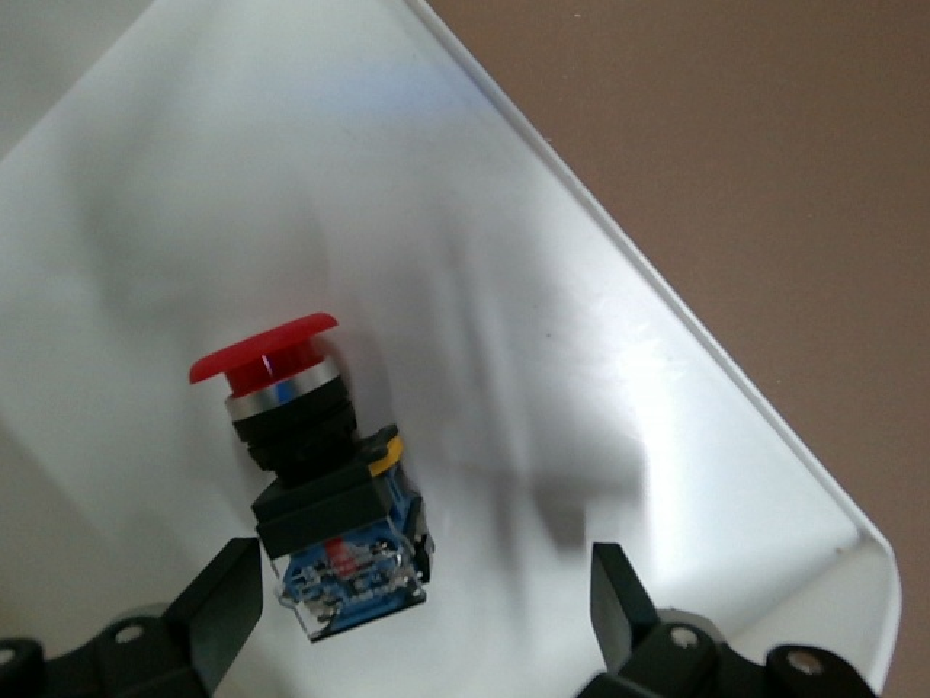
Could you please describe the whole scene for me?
A red mushroom-head push button with a black and blue body lies in a white plastic tray or bin. Two black gripper fingers reach in from the bottom edge of the view. A plain brown surface is visible beyond the container's rim at the upper right.
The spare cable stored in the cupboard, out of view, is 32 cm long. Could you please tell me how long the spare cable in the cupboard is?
32 cm
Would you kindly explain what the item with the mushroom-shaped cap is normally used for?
It is a push button of the kind normally used to stop a machine quickly in an emergency.
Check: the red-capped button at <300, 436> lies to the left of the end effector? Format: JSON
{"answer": true}
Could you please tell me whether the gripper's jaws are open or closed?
They are open.
